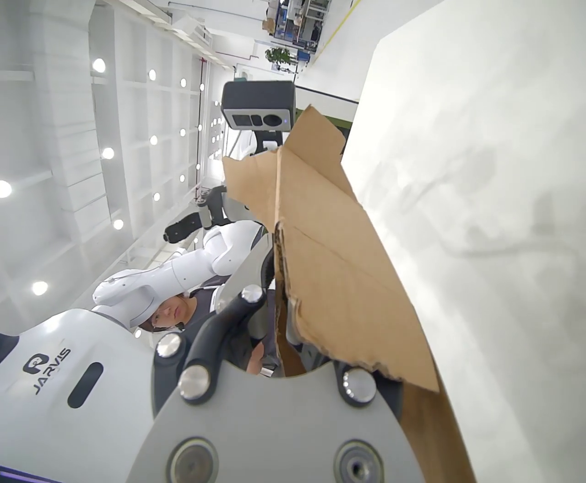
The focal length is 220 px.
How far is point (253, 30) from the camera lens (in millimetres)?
4812

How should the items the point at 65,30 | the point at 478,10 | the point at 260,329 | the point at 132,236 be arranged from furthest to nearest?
the point at 132,236 → the point at 65,30 → the point at 478,10 → the point at 260,329

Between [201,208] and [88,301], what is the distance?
555.0 cm

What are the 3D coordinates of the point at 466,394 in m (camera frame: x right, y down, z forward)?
(0.172, 0.158, 0.184)

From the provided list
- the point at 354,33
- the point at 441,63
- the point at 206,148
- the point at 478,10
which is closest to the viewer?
the point at 478,10

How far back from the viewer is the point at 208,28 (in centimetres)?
485.4

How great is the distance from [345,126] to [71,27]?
5.344 meters

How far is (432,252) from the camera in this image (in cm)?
26.1

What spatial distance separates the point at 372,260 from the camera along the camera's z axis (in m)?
0.097

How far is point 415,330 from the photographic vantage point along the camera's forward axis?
79 millimetres

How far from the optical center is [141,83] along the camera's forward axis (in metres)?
4.547

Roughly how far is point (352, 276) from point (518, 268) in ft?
0.609

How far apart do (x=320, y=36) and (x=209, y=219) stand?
6224 mm

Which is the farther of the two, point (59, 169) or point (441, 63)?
point (59, 169)

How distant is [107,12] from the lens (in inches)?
136.50

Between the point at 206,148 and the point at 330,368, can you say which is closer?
the point at 330,368

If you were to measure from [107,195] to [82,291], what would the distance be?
2.033 metres

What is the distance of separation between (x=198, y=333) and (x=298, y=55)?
6.448 metres

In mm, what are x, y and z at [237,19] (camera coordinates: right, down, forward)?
(-1099, -4752, 4722)

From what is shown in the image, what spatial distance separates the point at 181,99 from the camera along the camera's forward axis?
5.988 meters

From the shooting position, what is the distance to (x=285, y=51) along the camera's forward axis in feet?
16.730

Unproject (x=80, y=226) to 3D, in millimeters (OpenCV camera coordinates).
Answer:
(-3936, -21, 3985)
